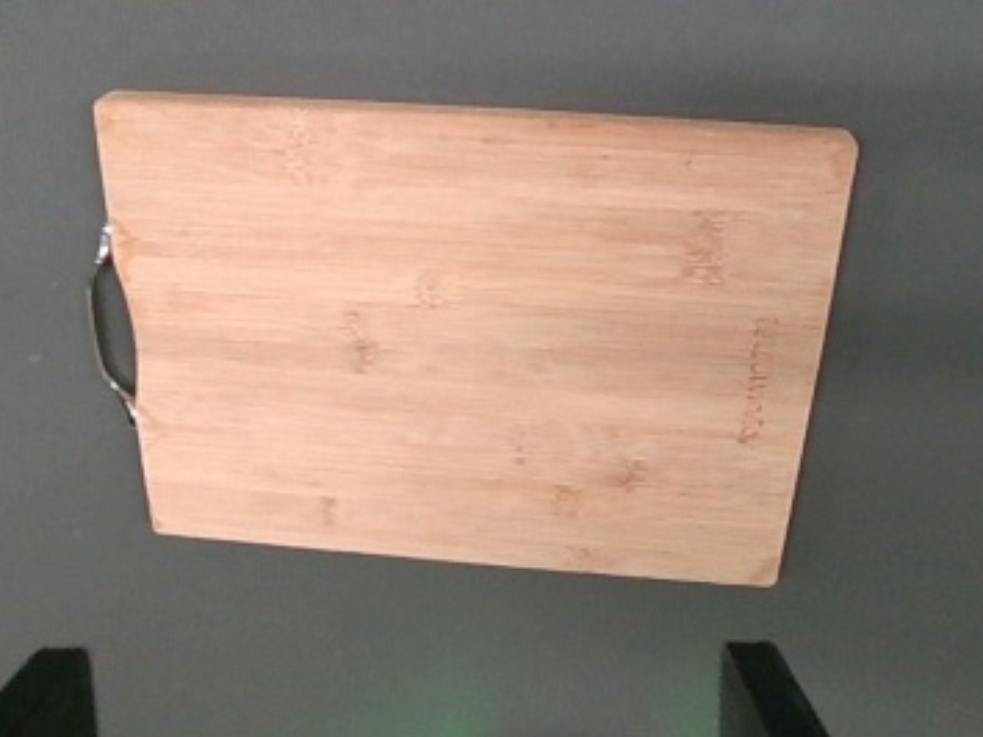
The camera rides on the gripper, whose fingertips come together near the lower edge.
- the wooden cutting board at (436, 331) camera depth: 0.503 metres
